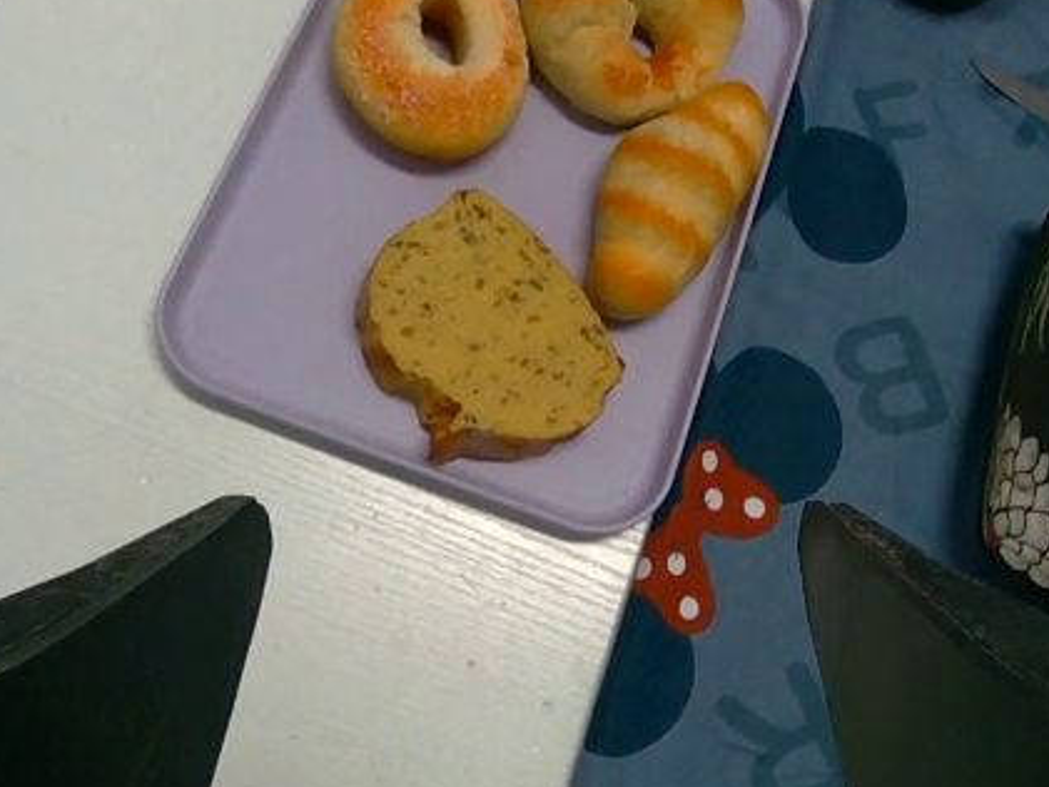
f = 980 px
In inches, what is the displacement from the camera's optical center to the croissant? Use the axes x right, y down, z forward. Answer: (1.9, -3.6, 16.4)
Give the 3D coordinates of the sugared donut relative to the camera origin, in inches, with the axis convention x right, y down, z forward. Answer: (-2.3, -6.5, 17.3)
Estimate where the bread slice is relative to the camera in 3D, returning x, y, z in inches with axes x right, y down, z forward. Answer: (-1.2, -1.4, 15.7)
